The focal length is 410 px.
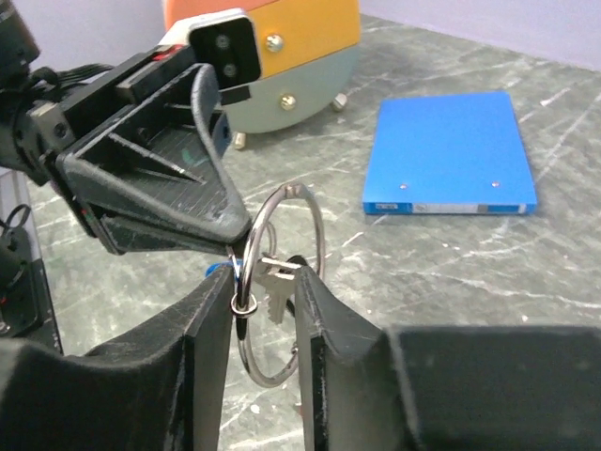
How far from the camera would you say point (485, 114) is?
19.87 inches

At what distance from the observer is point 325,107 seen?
55.8cm

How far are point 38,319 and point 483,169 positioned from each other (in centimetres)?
49.9

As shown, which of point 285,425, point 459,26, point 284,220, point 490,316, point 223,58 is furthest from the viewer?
point 459,26

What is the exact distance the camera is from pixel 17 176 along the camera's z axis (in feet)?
2.178

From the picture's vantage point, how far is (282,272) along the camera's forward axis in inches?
6.05

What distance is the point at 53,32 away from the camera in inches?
24.03

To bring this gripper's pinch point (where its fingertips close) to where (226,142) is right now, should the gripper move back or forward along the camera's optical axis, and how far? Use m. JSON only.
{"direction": "forward", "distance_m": 0.094}

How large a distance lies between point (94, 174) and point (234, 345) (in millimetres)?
245

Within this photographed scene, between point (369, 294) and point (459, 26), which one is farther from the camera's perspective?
point (459, 26)

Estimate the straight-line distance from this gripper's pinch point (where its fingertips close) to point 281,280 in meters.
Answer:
0.007

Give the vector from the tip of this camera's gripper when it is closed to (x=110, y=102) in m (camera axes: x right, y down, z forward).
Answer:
(-0.080, -0.078, 0.044)

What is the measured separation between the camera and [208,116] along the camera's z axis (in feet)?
0.701

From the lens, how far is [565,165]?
43.1cm

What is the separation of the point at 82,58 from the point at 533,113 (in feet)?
2.211

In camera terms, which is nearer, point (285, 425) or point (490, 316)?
point (285, 425)

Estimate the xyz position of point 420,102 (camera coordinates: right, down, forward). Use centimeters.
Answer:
(16.0, -16.4, 55.3)

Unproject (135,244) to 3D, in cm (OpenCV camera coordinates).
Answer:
(-7.6, 0.9, 18.4)

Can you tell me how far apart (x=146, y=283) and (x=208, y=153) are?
306 mm

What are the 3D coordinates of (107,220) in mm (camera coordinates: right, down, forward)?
(-87, -2, 179)

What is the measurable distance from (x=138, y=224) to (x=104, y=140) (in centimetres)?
3.9

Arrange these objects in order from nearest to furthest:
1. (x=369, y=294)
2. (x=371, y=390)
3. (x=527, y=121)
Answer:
(x=371, y=390)
(x=369, y=294)
(x=527, y=121)

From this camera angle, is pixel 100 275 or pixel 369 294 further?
pixel 100 275

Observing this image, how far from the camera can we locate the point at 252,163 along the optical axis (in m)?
0.548

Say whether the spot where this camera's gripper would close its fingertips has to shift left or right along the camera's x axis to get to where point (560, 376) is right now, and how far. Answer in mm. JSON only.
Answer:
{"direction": "right", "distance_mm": 33}

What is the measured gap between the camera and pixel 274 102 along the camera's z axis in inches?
20.70

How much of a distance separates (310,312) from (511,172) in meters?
0.387
